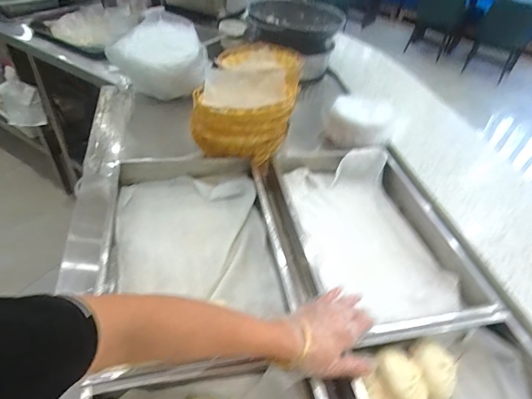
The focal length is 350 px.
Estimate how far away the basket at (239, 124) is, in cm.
91.0
